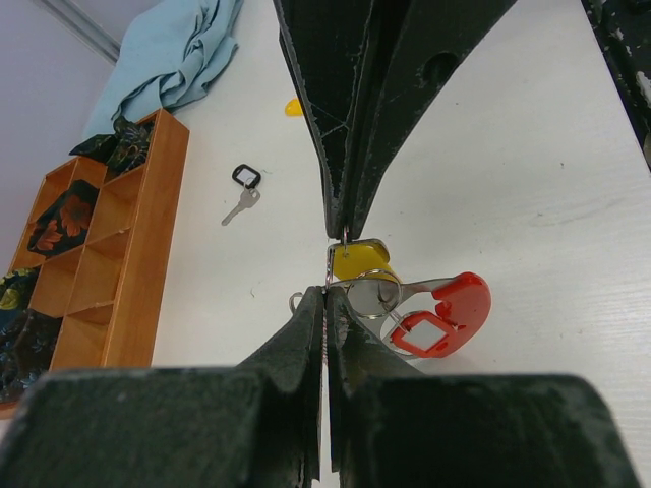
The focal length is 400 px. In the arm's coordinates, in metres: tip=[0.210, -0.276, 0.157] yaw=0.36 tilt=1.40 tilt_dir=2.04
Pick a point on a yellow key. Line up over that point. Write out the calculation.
Yellow key: pixel (362, 256)
Spot straight below the gripper: (441, 360)
Error right in the picture ~ 0.015 m (measured in the arm's xy plane; from this camera angle, the point appears left of the landing spot)
Error up in the picture ~ 0.012 m
Picture right, in the arm's axes = (cos(yaw), sin(yaw)) = (cos(0.36), sin(0.36)) = (0.936, 0.352)
Picture up, in the arm's axes = (-sin(yaw), cos(yaw)) = (-0.352, 0.936)
Move = error right * picture right + error up * picture up = 0.015 * (0.936, 0.352) + 0.012 * (-0.352, 0.936) = (0.010, 0.017) m
Goal = tip + move = (0.210, -0.276) + (0.010, 0.017) = (0.220, -0.259) m
Distance to move = sqrt(0.010**2 + 0.017**2) = 0.01972 m
Already lined up (within 0.02 m)? 0.01972 < 0.02, so yes
